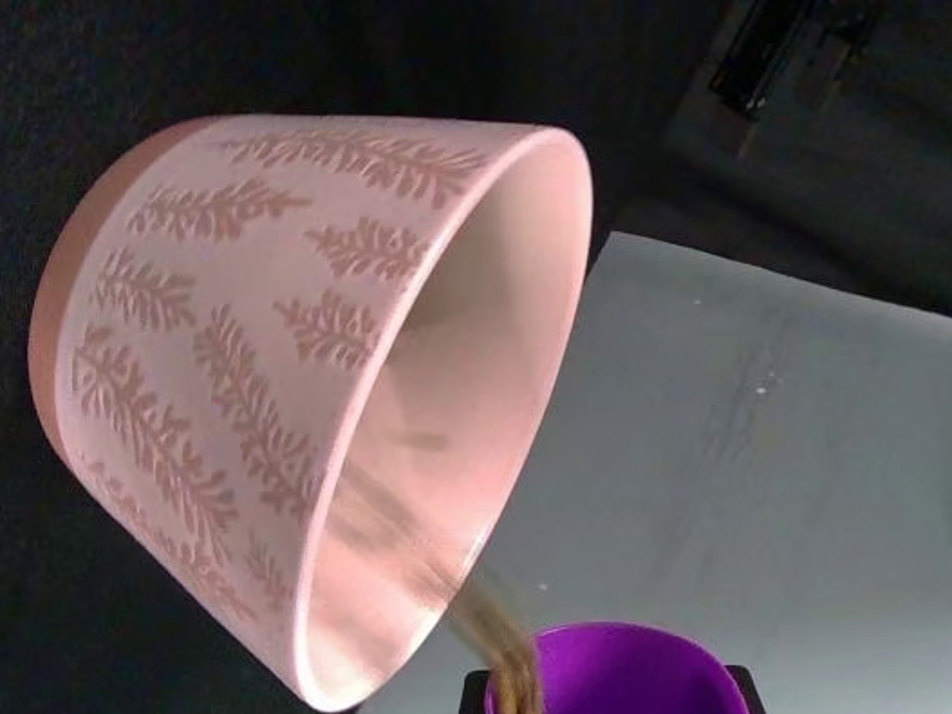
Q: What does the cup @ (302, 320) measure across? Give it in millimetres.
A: Maybe 94 millimetres.
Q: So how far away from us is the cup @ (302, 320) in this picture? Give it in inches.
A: Maybe 4.2 inches.
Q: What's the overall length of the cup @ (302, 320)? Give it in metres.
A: close to 0.135 metres
